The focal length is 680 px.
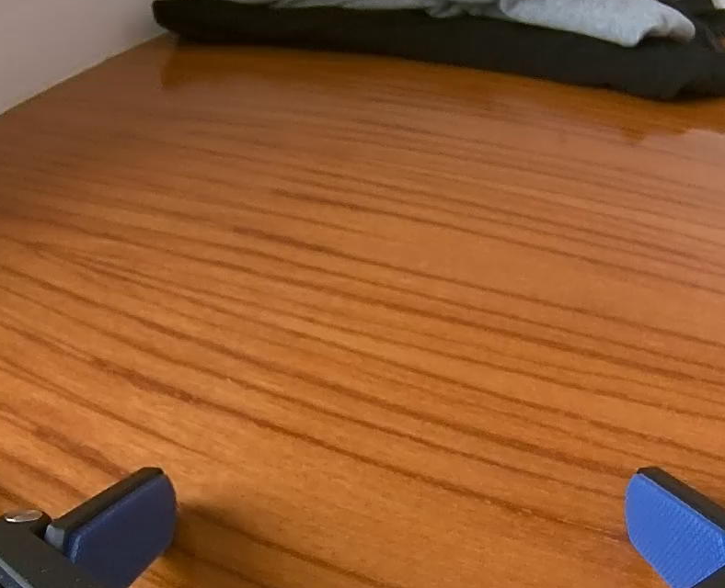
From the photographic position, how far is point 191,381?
19.8cm

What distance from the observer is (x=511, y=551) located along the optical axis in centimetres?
14.9

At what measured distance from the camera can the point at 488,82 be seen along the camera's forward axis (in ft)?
1.277

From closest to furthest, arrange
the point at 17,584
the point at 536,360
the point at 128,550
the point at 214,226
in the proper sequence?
1. the point at 17,584
2. the point at 128,550
3. the point at 536,360
4. the point at 214,226

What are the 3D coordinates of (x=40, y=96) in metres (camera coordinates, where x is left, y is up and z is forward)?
(0.211, 0.129, 0.404)

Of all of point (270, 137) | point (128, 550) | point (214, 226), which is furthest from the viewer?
point (270, 137)

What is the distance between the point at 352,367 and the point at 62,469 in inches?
3.49

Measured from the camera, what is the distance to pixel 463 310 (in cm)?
22.2

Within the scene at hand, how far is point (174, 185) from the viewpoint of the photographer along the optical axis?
0.978ft

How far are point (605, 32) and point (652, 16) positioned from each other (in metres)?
0.033

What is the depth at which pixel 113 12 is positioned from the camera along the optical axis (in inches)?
17.37

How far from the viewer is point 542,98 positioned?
0.371 meters

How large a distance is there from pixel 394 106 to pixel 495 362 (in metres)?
0.203

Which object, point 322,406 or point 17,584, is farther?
point 322,406

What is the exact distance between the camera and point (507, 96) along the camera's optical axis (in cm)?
37.1

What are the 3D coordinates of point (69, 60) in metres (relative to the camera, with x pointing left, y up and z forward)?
(0.200, 0.159, 0.421)

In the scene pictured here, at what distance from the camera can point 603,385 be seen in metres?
0.193

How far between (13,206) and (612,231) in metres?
0.264

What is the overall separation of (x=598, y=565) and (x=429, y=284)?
0.380 ft

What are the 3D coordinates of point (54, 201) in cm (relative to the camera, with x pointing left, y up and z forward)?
(14.1, 4.3, 29.2)

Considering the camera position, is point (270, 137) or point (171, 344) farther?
point (270, 137)

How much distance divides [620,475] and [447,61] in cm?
31.2

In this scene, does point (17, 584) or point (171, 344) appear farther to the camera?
point (171, 344)
